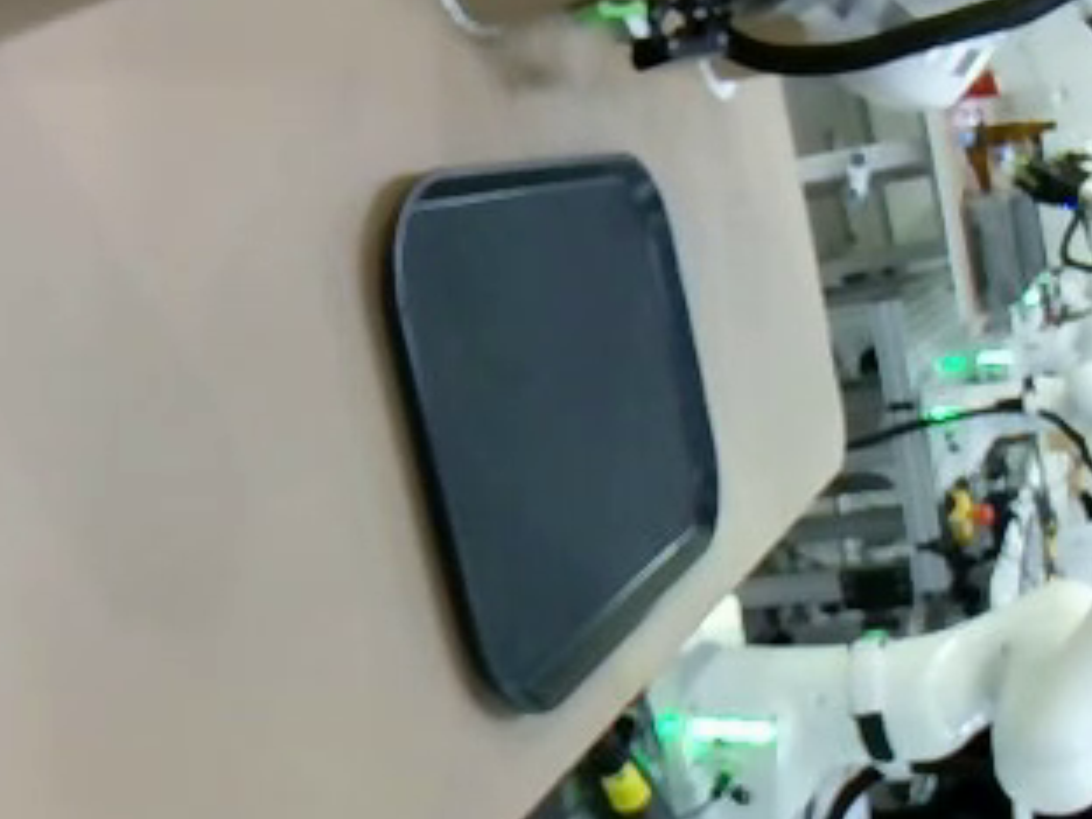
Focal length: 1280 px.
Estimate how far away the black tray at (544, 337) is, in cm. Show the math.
Real size ≈ 26.1 cm
Edge pixels: (507, 169), (608, 649)
Apparent size = √((608 − 507)² + (649 − 169)²) = 491 px
Distance from the camera = focal length × real size ÷ apparent size = 1280 × 26.1 ÷ 491 = 68.0 cm
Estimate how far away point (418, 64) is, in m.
0.586
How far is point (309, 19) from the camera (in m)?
0.509
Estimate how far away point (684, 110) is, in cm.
91.8
